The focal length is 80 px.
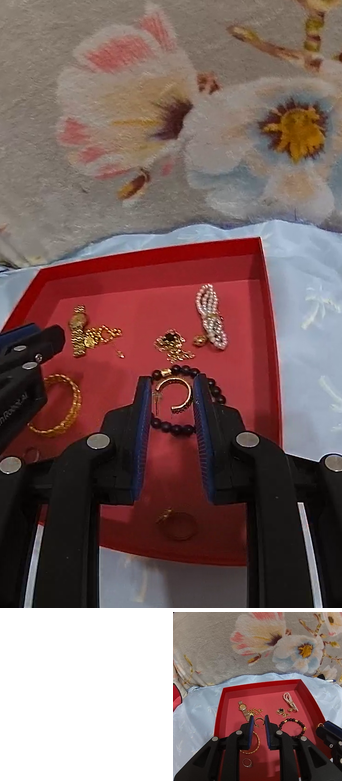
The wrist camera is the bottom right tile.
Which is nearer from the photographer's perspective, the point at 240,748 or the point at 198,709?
the point at 240,748

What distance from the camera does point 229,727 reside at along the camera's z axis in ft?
0.610

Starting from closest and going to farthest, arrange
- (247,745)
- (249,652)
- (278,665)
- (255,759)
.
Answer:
1. (247,745)
2. (255,759)
3. (249,652)
4. (278,665)

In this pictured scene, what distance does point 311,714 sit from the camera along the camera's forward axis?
17.8 cm

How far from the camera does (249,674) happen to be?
324 millimetres

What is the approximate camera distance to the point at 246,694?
0.244 meters

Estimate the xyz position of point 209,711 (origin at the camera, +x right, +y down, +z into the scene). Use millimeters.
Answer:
(-154, 48, 221)

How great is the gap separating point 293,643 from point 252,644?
0.139 metres

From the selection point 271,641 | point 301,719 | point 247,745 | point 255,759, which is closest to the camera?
point 247,745

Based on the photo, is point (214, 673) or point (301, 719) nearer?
point (301, 719)

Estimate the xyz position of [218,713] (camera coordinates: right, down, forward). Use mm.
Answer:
(-90, 40, 165)

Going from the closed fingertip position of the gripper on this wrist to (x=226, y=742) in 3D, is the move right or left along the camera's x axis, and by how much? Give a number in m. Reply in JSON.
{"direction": "left", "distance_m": 0.034}

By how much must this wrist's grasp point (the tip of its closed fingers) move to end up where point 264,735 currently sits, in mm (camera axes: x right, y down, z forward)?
(14, 57, 38)

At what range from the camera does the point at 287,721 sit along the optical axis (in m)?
0.186

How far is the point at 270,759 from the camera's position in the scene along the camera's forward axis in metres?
0.129

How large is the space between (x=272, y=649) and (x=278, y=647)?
21 mm

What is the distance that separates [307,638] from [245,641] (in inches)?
8.32

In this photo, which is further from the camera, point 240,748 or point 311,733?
point 311,733

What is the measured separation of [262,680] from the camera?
305 mm

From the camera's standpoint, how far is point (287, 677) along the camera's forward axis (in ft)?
0.974

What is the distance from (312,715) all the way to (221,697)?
0.249 meters

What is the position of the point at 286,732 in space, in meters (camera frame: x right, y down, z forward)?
(0.070, 0.086, 0.169)

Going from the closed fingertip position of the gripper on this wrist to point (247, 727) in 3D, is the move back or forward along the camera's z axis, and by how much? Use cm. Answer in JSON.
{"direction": "back", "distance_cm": 4.1}

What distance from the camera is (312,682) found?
274 mm

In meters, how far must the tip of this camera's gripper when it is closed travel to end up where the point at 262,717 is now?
0.074

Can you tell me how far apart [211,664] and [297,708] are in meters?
0.336

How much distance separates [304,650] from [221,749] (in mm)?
339
